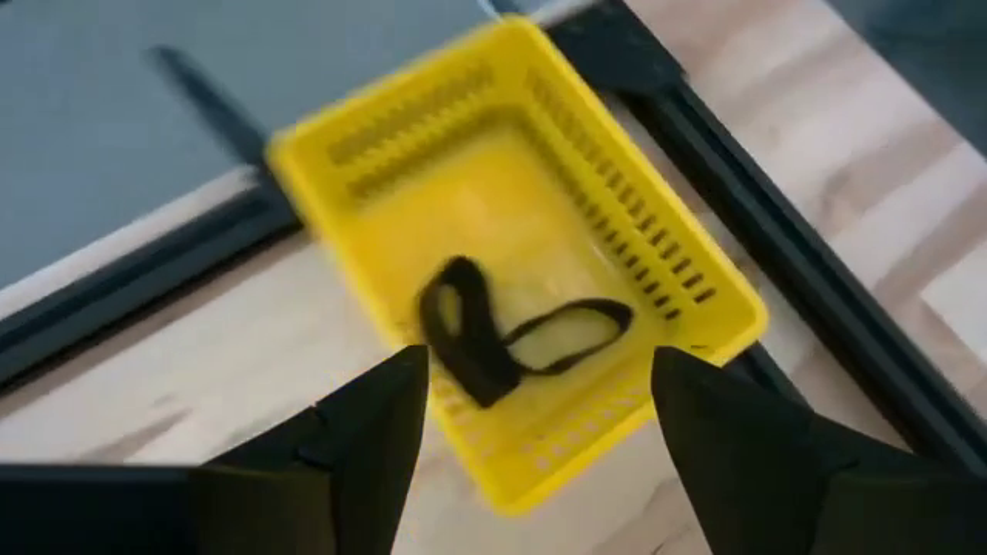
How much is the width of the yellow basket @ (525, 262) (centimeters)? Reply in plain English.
In reality, the yellow basket @ (525, 262) is 11.5 centimeters wide.

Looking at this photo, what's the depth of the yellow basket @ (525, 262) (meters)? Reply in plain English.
The z-distance from the camera to the yellow basket @ (525, 262) is 0.230 meters.

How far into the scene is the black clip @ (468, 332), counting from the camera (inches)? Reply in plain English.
Seen from the camera, the black clip @ (468, 332) lies at a depth of 8.0 inches.

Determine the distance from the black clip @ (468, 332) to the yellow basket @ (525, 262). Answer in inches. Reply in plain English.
The Euclidean distance from the black clip @ (468, 332) to the yellow basket @ (525, 262) measures 1.8 inches.

